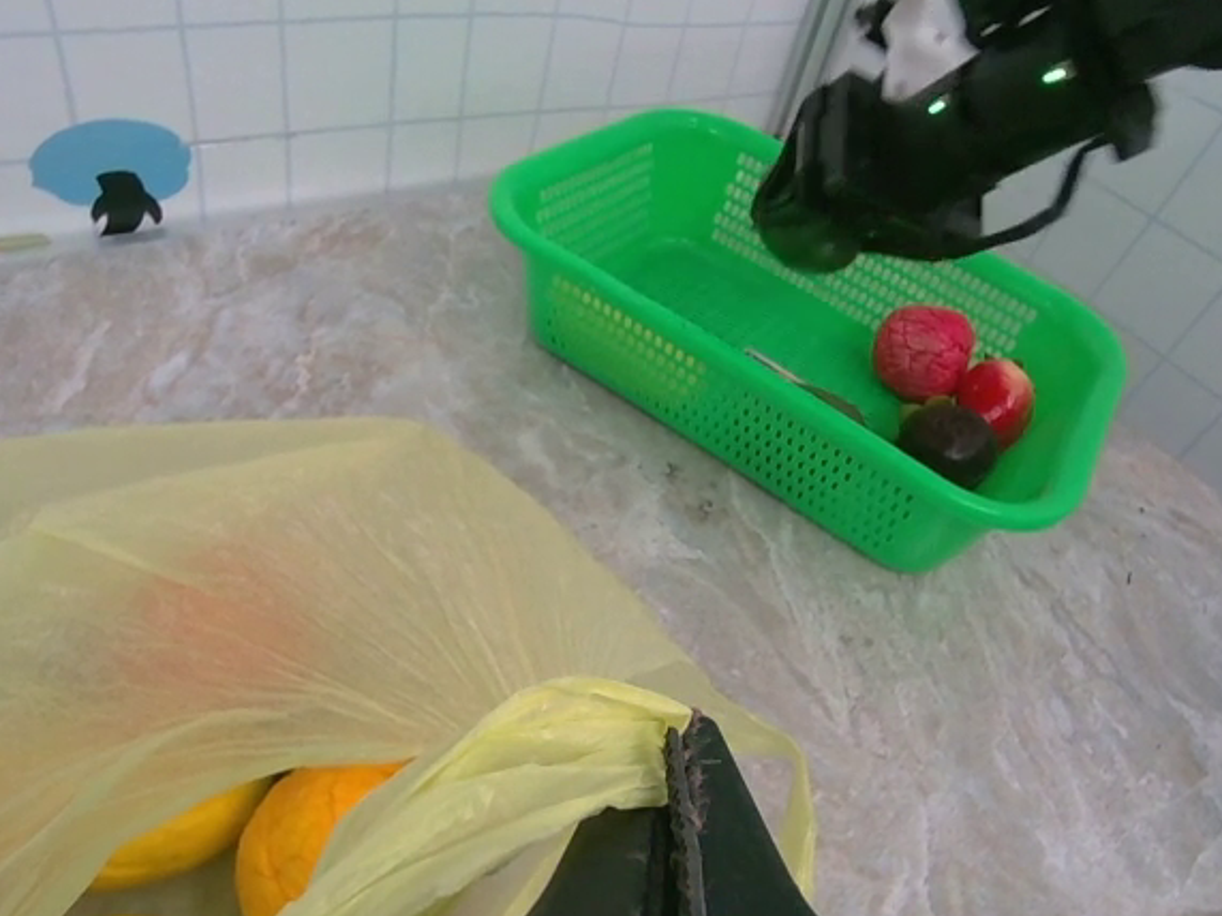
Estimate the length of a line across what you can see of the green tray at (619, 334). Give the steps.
Physical span ≈ 37.4 cm
Opposite edges: (503, 169), (1086, 491)
Apparent span = √((1086 − 503)² + (491 − 169)²) = 666 px
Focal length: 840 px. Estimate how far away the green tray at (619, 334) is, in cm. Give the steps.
Depth = focal length × physical span ÷ apparent span = 840 × 37.4 ÷ 666 = 47.2 cm
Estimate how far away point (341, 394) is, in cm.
48.1
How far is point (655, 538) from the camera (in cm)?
46.4
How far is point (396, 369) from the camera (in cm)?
50.6
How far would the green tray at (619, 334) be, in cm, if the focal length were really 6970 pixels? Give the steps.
Depth = focal length × physical span ÷ apparent span = 6970 × 37.4 ÷ 666 = 391.4 cm
